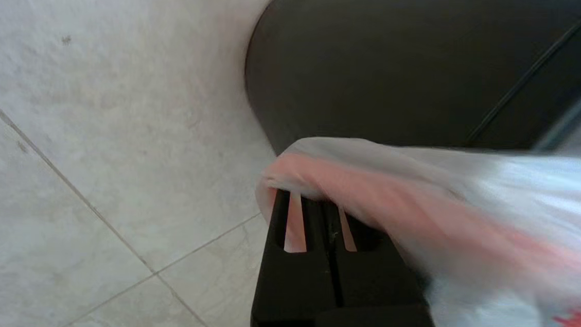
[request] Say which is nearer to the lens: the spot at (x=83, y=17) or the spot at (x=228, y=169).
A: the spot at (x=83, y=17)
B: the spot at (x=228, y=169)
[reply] A: the spot at (x=83, y=17)
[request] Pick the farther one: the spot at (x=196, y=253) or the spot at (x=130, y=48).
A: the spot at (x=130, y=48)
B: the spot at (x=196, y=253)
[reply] B: the spot at (x=196, y=253)
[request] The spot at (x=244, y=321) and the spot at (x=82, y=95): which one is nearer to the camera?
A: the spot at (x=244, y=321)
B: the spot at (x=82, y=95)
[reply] B: the spot at (x=82, y=95)
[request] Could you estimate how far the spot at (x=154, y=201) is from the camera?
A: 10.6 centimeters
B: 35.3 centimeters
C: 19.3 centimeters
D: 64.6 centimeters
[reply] B: 35.3 centimeters
